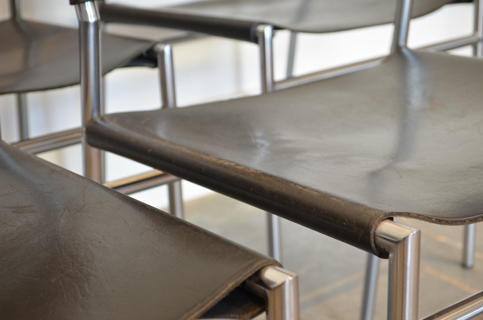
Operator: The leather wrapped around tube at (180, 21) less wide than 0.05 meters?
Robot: yes
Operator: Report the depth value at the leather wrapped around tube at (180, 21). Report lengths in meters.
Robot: 1.38
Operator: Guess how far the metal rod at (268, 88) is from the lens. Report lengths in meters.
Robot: 1.32
